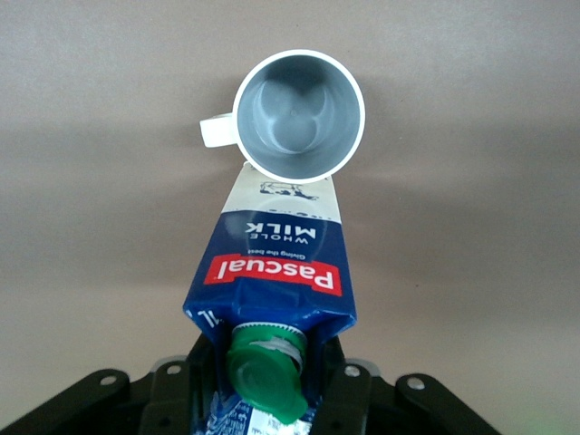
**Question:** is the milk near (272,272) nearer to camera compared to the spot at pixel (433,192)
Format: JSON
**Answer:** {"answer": true}

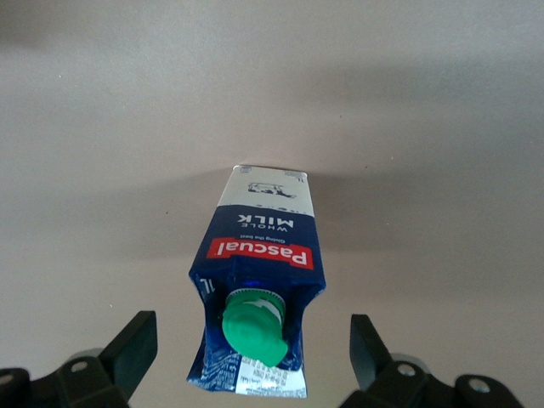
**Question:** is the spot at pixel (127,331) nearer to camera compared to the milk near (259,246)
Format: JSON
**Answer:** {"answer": true}

